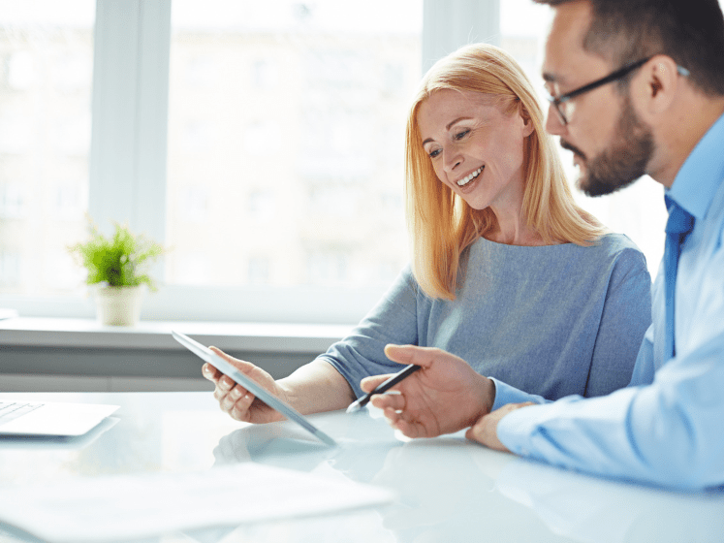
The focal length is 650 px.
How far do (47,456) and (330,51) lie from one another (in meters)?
1.74

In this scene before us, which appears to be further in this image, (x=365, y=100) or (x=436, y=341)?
(x=365, y=100)

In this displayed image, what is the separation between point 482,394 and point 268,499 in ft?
1.57

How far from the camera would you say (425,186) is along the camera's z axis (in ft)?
5.11

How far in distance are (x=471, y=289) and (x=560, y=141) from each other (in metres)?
0.51

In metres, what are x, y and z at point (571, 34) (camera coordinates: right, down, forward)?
(0.29, -0.33, 0.91)

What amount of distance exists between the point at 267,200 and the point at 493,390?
136 centimetres

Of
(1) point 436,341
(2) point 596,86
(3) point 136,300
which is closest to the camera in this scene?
(2) point 596,86

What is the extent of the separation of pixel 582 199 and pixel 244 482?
1809 millimetres

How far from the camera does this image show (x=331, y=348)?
4.61 ft

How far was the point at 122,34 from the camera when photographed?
218 cm

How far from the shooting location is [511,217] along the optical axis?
151cm

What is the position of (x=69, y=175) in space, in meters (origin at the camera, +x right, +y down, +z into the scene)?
(-1.01, -0.33, 2.23)

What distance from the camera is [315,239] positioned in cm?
222

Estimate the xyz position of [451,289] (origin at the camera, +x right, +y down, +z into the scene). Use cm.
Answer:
(21, 4, 149)

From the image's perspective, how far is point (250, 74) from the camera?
2212 millimetres

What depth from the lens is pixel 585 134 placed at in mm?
952

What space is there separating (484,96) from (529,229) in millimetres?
318

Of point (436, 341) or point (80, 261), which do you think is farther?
point (80, 261)

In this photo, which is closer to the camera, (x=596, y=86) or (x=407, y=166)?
(x=596, y=86)

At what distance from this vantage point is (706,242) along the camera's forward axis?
32.4 inches

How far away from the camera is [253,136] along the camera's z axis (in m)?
2.21

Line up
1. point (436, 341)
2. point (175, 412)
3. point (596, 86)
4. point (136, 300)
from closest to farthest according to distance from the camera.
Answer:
point (596, 86), point (175, 412), point (436, 341), point (136, 300)
